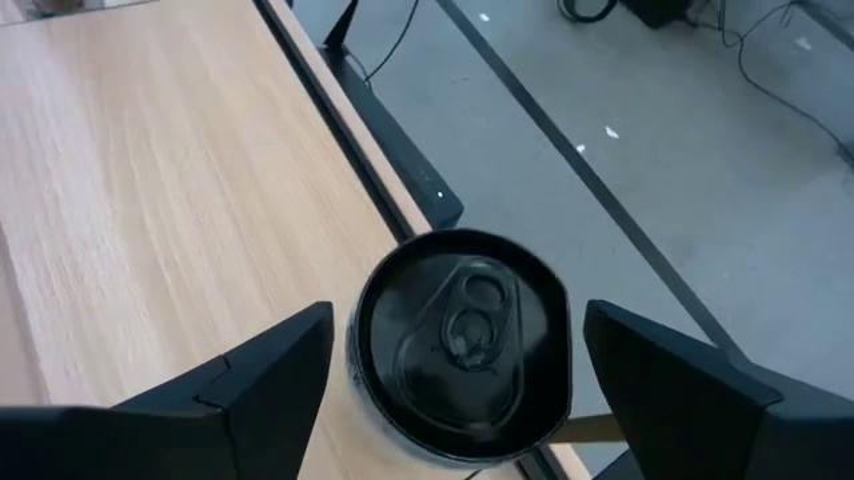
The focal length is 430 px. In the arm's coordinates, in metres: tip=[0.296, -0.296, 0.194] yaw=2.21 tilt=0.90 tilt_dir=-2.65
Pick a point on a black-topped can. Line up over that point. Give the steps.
Black-topped can: pixel (459, 343)
Going straight down, the gripper lands at: (464, 315)
Offset right in the image ~ -0.002 m
Offset up in the image ~ -0.008 m
Image right, in the arm's axes = (cos(yaw), sin(yaw)) = (cos(2.21), sin(2.21)) = (-0.597, 0.803)
Image up, in the arm's axes = (-sin(yaw), cos(yaw)) = (-0.803, -0.597)
Move = offset right * image right + offset up * image up = -0.002 * (-0.597, 0.803) + (-0.008) * (-0.803, -0.597) = (0.008, 0.003) m
Target = tip + move = (0.296, -0.296) + (0.008, 0.003) = (0.304, -0.293) m
Distance to move = sqrt(0.008**2 + 0.003**2) = 0.009 m
Lined up already (within 0.02 m)? 0.009 < 0.02, so yes
